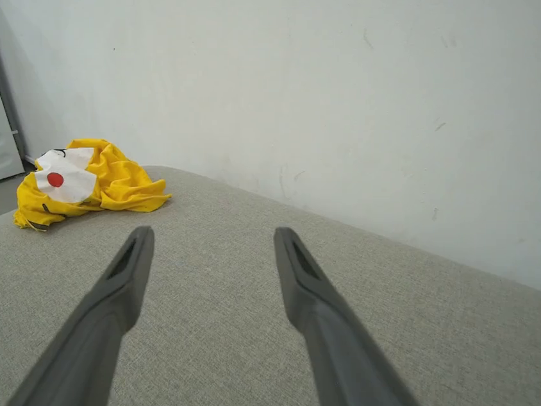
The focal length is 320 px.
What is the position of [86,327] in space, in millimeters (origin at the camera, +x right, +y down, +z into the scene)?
(-41, 28, 65)

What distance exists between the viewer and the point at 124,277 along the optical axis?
8.0 centimetres

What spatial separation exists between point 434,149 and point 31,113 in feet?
4.99

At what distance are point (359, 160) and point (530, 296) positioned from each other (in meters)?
0.27

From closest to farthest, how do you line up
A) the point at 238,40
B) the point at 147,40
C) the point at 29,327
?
the point at 29,327, the point at 238,40, the point at 147,40

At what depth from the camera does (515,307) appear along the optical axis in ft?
1.08

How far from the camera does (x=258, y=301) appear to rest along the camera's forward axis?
288 mm

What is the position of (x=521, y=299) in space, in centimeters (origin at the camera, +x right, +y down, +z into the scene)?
(24.1, 9.3, 34.4)

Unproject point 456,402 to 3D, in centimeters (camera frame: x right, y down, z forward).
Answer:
(12.2, 13.2, 23.0)

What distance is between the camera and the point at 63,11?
813mm

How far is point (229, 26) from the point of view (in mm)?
564

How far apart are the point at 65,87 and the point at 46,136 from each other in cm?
40.4

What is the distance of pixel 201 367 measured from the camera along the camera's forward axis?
0.23m

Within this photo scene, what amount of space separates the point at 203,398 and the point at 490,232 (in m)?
0.44

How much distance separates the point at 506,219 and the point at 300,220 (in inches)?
10.52

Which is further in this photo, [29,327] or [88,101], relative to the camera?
[88,101]

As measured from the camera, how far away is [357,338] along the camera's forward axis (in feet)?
0.23

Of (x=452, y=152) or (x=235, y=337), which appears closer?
(x=235, y=337)

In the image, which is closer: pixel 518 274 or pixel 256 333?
pixel 256 333

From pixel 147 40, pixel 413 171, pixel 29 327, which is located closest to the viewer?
pixel 29 327

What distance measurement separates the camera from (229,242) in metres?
0.37

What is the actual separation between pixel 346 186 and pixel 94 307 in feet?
1.73

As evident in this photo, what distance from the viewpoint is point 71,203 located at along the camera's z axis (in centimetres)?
38.2
